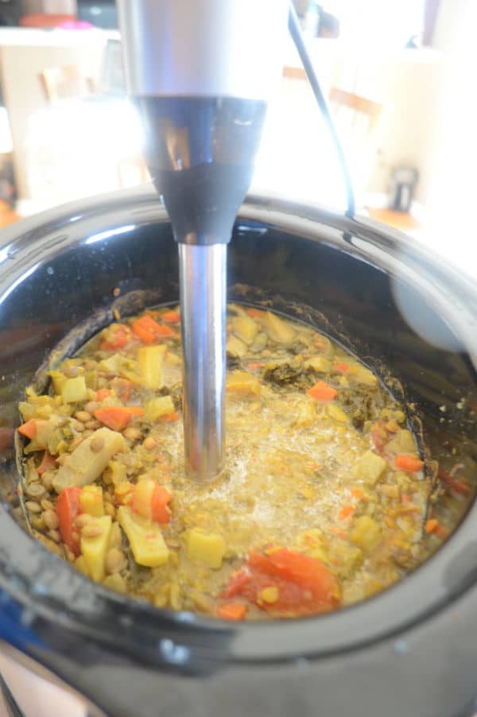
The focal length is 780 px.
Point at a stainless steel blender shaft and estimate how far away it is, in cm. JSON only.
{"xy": [203, 355], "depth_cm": 44.0}
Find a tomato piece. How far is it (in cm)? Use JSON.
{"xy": [286, 583], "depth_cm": 42.9}
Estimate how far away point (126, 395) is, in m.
0.563
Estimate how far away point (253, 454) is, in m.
0.515
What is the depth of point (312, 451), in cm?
52.0
